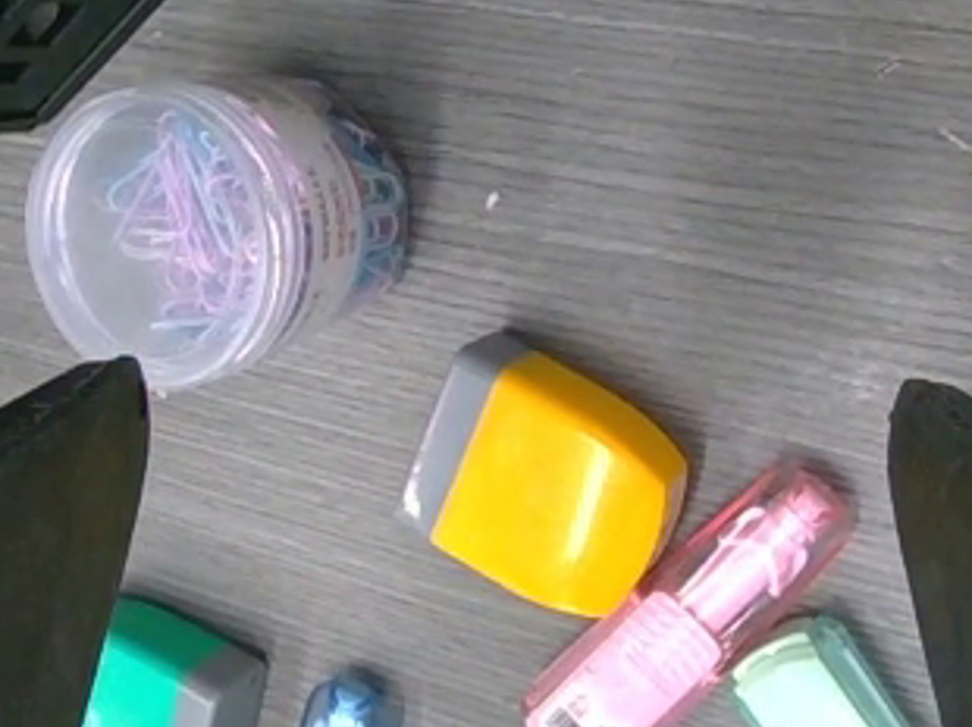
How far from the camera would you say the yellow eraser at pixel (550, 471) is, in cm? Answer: 26.7 cm.
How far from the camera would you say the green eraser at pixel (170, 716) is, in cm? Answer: 31.7 cm.
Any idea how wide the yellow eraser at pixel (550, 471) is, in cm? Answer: 5.3 cm.
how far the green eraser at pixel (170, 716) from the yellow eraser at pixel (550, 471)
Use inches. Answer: 4.8 in.
